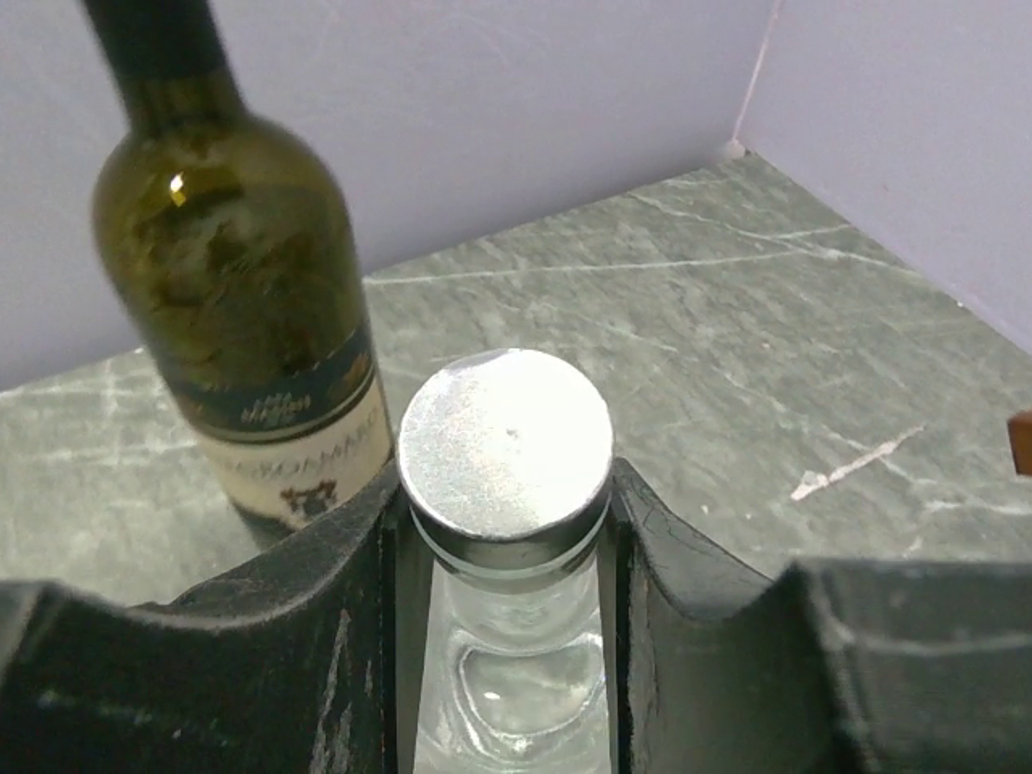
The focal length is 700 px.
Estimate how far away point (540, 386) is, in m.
0.107
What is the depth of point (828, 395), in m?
0.431
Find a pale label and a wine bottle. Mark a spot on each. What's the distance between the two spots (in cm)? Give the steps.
Pale label: at (289, 479), depth ≈ 26.0 cm
Wine bottle: at (223, 233), depth ≈ 19.0 cm
Difference across the image ≈ 7.7 cm
Depth difference = 26.0 - 19.0 = 7.0 cm
Straight-line distance = √(difference across the image² + depth difference²) = √(7.7² + 7.0²) = 10.4 cm
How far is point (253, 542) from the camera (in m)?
0.322
